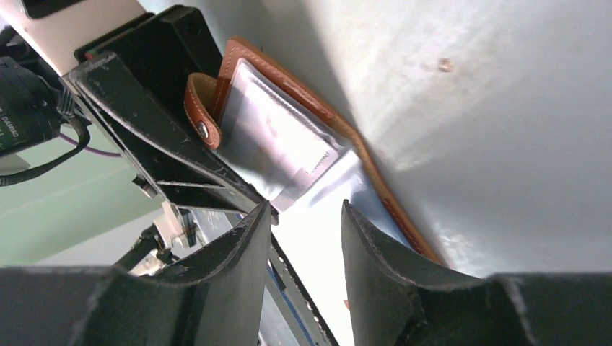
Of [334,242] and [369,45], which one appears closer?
[369,45]

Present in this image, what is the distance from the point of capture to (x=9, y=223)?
1.455m

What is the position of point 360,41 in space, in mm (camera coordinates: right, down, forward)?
(20, -50, 117)

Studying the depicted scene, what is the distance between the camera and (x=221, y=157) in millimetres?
208

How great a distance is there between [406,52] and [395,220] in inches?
2.81

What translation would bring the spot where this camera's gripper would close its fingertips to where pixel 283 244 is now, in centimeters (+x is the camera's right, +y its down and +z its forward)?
(-2.2, 5.1, 14.6)

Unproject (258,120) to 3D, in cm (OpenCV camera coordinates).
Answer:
(-2.6, -2.7, 16.3)

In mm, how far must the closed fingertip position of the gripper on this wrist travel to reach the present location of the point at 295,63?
73

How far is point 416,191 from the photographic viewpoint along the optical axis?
125mm

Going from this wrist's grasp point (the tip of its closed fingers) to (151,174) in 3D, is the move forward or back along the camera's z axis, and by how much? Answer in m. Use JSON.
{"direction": "forward", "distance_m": 0.034}

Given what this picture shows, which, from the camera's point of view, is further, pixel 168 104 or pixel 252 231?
pixel 168 104

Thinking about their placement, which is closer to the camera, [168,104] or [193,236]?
[168,104]

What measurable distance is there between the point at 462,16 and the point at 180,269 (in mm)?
98

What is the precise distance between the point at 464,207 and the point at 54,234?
2.107 m

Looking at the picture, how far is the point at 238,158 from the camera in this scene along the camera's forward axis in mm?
198

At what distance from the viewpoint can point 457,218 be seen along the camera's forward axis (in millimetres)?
114

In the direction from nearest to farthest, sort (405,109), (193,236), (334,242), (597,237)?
(597,237), (405,109), (334,242), (193,236)

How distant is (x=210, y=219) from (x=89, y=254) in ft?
5.466

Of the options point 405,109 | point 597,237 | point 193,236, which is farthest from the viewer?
point 193,236

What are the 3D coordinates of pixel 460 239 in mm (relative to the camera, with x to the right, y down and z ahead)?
(57, 25, 117)

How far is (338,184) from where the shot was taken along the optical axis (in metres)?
0.155

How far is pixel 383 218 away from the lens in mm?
142

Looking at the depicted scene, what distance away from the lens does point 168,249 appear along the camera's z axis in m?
1.042

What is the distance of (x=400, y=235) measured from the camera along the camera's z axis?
5.46 inches

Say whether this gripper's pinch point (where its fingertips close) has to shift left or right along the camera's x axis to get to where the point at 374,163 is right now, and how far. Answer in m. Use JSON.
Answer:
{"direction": "right", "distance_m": 0.031}

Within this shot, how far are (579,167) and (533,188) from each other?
0.013 m
